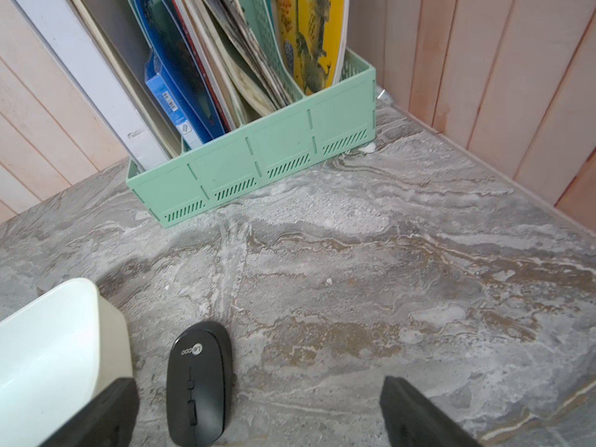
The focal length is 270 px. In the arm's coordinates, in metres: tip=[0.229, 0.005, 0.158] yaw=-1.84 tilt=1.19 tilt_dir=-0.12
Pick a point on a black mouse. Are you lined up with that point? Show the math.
Black mouse: pixel (200, 384)
Spot straight below the gripper: (332, 440)
Gap right in the picture ≈ -0.101 m
Gap up in the picture ≈ 0.036 m
Picture right, in the arm's axes = (cos(yaw), sin(yaw)) = (cos(-1.84), sin(-1.84)) = (-0.266, -0.964)
Picture up, in the arm's axes = (-sin(yaw), cos(yaw)) = (0.964, -0.266)
Move = gap right × picture right + gap up × picture up = -0.101 × (-0.266, -0.964) + 0.036 × (0.964, -0.266) = (0.062, 0.088) m
Goal = tip + move = (0.229, 0.005) + (0.062, 0.088) = (0.291, 0.093) m
Length of the move = √(0.062² + 0.088²) = 0.108 m
Lined up (within 0.02 m)? 0.108 ≥ 0.02, so no
